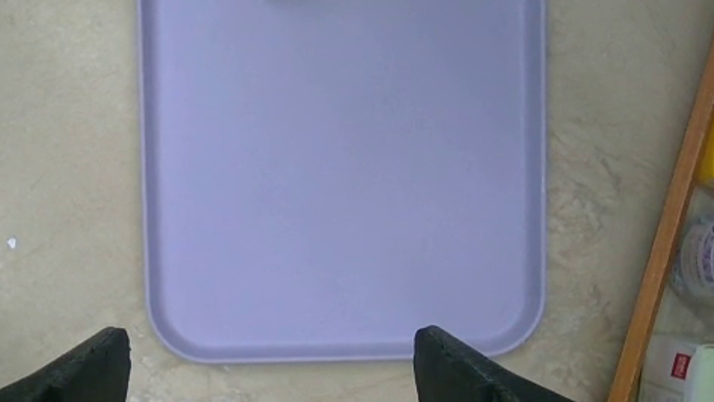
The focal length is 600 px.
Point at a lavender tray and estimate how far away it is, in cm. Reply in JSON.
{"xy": [344, 65], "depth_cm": 33.1}
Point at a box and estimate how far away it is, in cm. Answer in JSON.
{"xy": [693, 395], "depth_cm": 28.7}
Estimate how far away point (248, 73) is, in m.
0.331
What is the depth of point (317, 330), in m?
0.339
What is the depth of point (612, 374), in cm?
34.3
